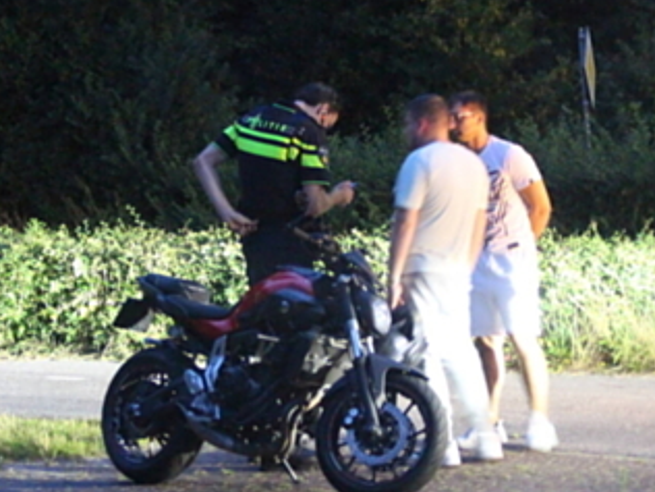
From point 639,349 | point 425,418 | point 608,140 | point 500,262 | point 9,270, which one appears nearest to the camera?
point 425,418

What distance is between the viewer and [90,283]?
110ft

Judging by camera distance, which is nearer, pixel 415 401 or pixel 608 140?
pixel 415 401

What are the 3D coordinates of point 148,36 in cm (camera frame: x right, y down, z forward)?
(-297, -347, 6474)

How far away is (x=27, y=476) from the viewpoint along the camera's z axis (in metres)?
19.2

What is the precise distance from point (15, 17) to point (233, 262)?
109 ft

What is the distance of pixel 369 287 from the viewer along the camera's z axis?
18.4 meters

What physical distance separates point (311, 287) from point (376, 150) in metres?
40.3

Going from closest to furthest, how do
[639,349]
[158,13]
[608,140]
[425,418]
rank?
[425,418] < [639,349] < [608,140] < [158,13]

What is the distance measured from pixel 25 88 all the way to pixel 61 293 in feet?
107

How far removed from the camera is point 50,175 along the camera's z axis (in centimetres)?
6578

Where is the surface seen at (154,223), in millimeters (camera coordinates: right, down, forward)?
(-2654, -350, 59961)

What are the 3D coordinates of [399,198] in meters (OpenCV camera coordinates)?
(0.36, -0.24, 19.45)

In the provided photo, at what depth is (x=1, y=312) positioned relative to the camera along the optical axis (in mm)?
34253

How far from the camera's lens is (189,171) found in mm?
60134

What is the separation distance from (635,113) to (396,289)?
4276 cm

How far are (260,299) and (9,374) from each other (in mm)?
11995

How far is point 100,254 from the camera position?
33.8 meters

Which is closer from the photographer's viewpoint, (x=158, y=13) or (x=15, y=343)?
(x=15, y=343)

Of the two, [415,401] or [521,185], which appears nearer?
[415,401]

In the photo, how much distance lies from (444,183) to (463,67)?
54682 mm

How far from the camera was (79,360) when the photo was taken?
32.7m

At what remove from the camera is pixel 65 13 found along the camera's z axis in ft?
214
